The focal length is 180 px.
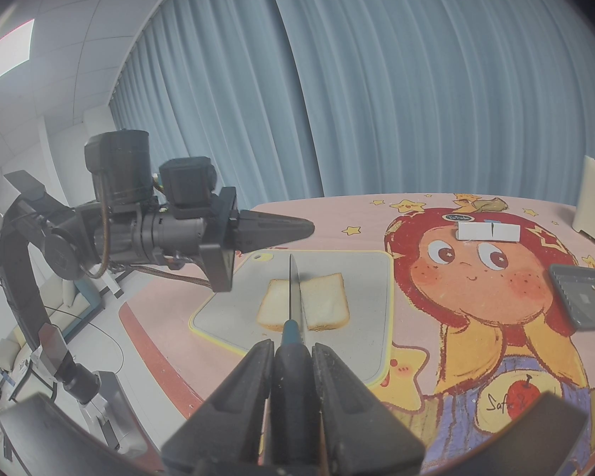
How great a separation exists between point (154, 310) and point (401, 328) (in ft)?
1.25

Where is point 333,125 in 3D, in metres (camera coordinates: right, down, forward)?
(0.191, -0.599, 0.890)

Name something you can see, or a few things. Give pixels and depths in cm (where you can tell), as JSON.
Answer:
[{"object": "tray", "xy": [585, 298]}, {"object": "knife", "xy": [295, 291]}, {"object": "whitish board", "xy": [363, 275], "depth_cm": 22.9}, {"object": "bread", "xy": [324, 300], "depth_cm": 19.9}]

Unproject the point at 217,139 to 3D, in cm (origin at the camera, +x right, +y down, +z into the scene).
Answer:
(-62.6, -78.6, 129.3)

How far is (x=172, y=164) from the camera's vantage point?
0.11 m

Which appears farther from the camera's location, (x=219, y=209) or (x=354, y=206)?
(x=354, y=206)

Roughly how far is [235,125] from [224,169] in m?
0.37

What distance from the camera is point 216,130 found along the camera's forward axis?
1.26m

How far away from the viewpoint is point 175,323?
0.23 m

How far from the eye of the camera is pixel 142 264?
0.454 feet

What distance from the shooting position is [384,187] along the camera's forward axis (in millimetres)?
962

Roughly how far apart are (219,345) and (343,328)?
0.466 ft

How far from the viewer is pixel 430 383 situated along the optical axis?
0.325ft

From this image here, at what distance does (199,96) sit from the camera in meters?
1.12

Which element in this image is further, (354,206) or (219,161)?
(219,161)

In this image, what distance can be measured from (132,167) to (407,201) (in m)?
0.50

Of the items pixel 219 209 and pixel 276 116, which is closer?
pixel 219 209

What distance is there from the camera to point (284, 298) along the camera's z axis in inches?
8.42
